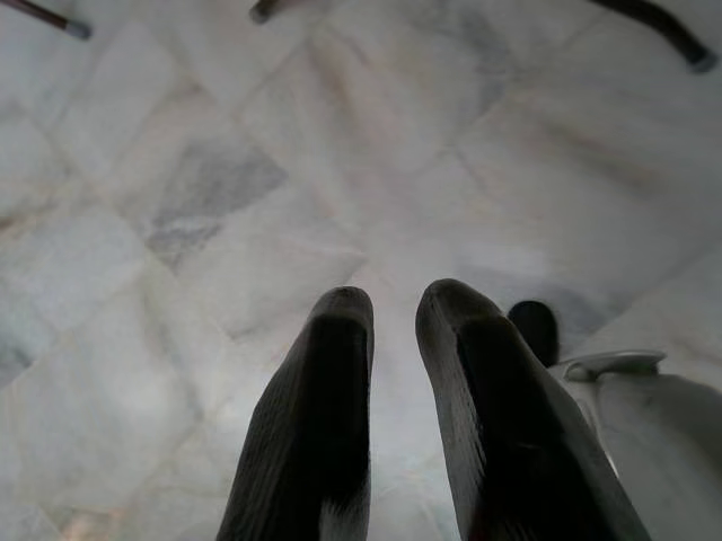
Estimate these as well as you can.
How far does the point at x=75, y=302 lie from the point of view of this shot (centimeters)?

80.7 cm

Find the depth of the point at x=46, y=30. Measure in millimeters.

848 mm

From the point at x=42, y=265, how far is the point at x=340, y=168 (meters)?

0.577 m

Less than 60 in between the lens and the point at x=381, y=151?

yep

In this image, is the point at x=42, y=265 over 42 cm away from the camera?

yep

